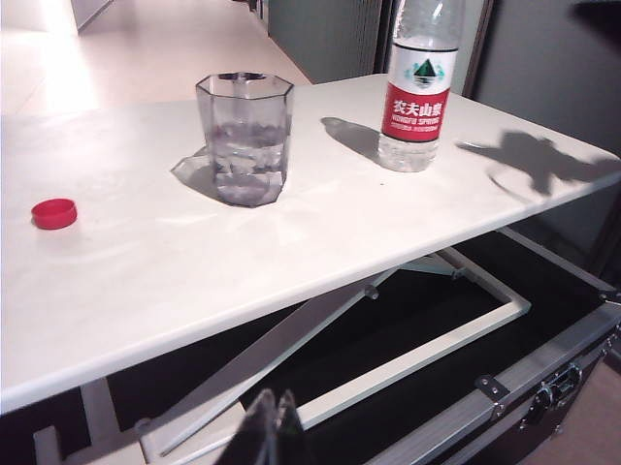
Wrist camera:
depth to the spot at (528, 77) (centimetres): 133.7
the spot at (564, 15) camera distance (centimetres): 119.2
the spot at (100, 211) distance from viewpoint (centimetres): 38.6
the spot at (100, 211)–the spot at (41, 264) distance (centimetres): 7.8
